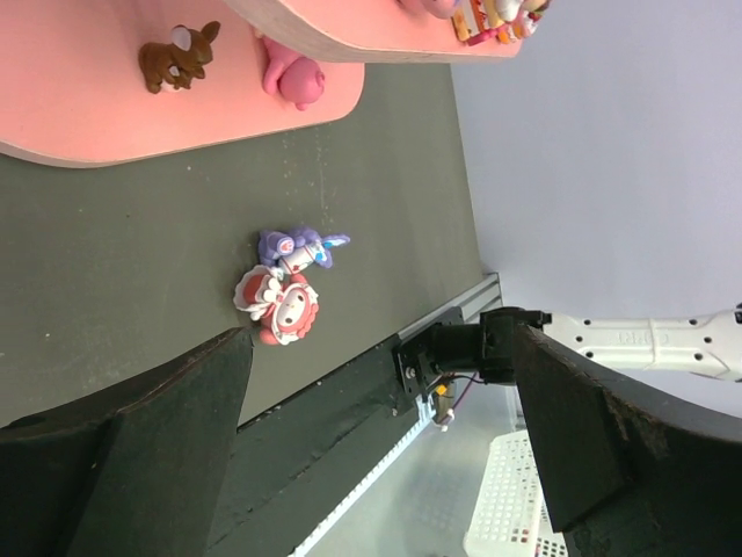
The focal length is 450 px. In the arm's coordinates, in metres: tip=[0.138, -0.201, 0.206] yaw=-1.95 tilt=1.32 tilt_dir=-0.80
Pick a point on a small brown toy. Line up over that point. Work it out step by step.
Small brown toy: at (176, 64)
Spot straight below the gripper: (88, 354)
Error right in the image ≈ -0.002 m
Error up in the image ≈ 0.162 m
Image right, in the arm's axes = (cos(yaw), sin(yaw)) = (cos(-1.95), sin(-1.95)) = (-0.370, -0.929)
Image up, in the arm's axes = (-sin(yaw), cos(yaw)) = (0.929, -0.370)
Move = error right × image right + error up × image up = -0.002 × (-0.370, -0.929) + 0.162 × (0.929, -0.370) = (0.151, -0.058) m
Target = tip + move = (0.138, -0.201) + (0.151, -0.058) = (0.289, -0.259) m
Length of the move = √(0.151² + (-0.058)²) = 0.162 m
Lined up before the move (within 0.02 m)? 0.162 ≥ 0.02, so no
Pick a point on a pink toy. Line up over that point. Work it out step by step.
Pink toy: at (284, 308)
Spot straight below the gripper: (88, 354)
Error right in the image ≈ 0.118 m
Error up in the image ≈ 0.039 m
Image right, in the arm's axes = (cos(yaw), sin(yaw)) = (cos(-1.95), sin(-1.95)) = (-0.370, -0.929)
Image up, in the arm's axes = (-sin(yaw), cos(yaw)) = (0.929, -0.370)
Move = error right × image right + error up × image up = 0.118 × (-0.370, -0.929) + 0.039 × (0.929, -0.370) = (-0.007, -0.124) m
Target = tip + move = (0.138, -0.201) + (-0.007, -0.124) = (0.131, -0.325) m
Length of the move = √((-0.007)² + (-0.124)²) = 0.124 m
Lined up before the move (within 0.02 m)? 0.124 ≥ 0.02, so no
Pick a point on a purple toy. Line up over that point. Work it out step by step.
Purple toy: at (299, 248)
Spot straight below the gripper: (88, 354)
Error right in the image ≈ 0.127 m
Error up in the image ≈ 0.086 m
Image right, in the arm's axes = (cos(yaw), sin(yaw)) = (cos(-1.95), sin(-1.95)) = (-0.370, -0.929)
Image up, in the arm's axes = (-sin(yaw), cos(yaw)) = (0.929, -0.370)
Move = error right × image right + error up × image up = 0.127 × (-0.370, -0.929) + 0.086 × (0.929, -0.370) = (0.033, -0.150) m
Target = tip + move = (0.138, -0.201) + (0.033, -0.150) = (0.171, -0.351) m
Length of the move = √(0.033² + (-0.150)²) = 0.154 m
Lined up before the move (within 0.02 m)? 0.154 ≥ 0.02, so no
